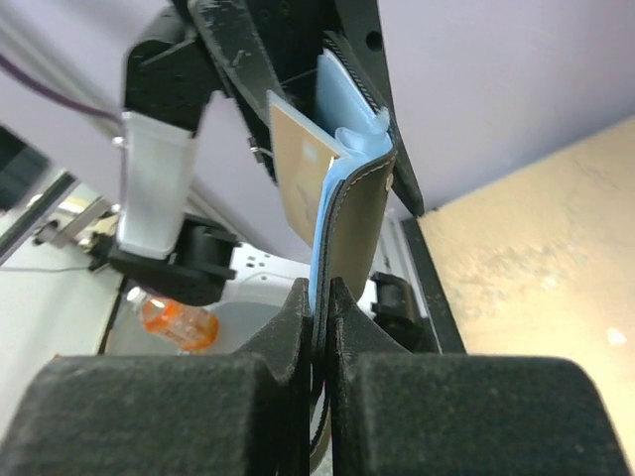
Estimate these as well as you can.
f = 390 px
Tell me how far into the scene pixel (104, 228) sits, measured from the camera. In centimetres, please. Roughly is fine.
It's roughly 158 cm from the lens.
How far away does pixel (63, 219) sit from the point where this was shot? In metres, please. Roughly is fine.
1.04 m.
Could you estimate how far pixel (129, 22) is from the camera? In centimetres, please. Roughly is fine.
About 53 cm from the camera.
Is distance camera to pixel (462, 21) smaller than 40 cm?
no
